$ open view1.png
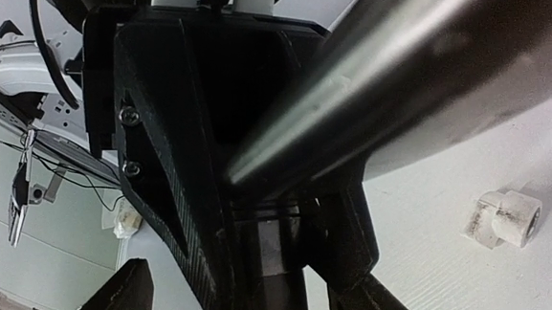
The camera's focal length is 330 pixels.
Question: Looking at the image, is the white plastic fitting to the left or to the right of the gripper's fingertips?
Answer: Right

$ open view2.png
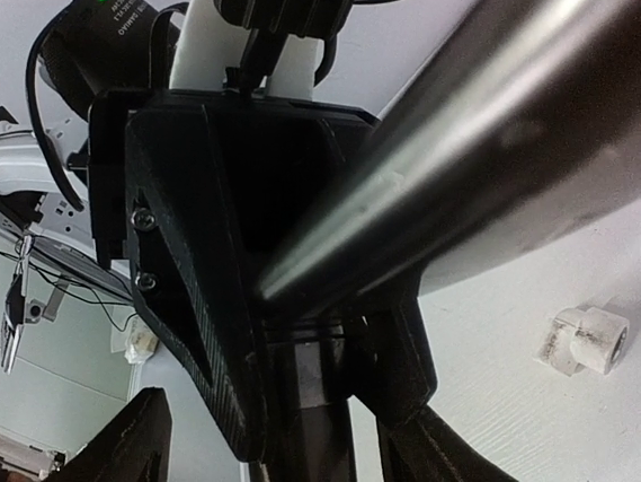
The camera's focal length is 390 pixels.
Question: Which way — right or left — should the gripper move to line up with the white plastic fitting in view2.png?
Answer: Right

